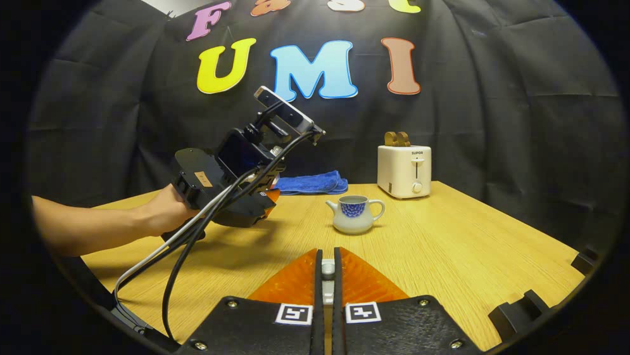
| farther from viewpoint the folded blue towel at x=309, y=182 vs the wooden table at x=458, y=258 | The folded blue towel |
| closer one (the white toaster at x=404, y=169, point x=167, y=68) | The white toaster at x=404, y=169 |
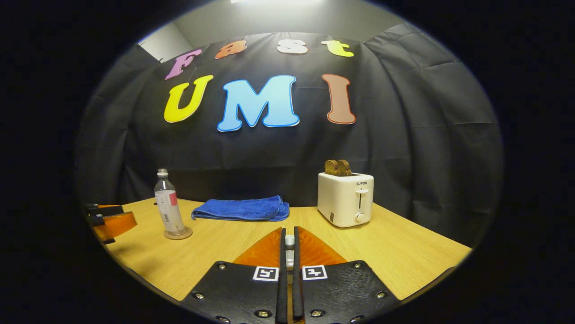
| farther from viewpoint point x=313, y=99 vs the white toaster at x=345, y=198 | Point x=313, y=99 |
| closer one (the folded blue towel at x=240, y=209, the bottle at x=168, y=209) | The bottle |
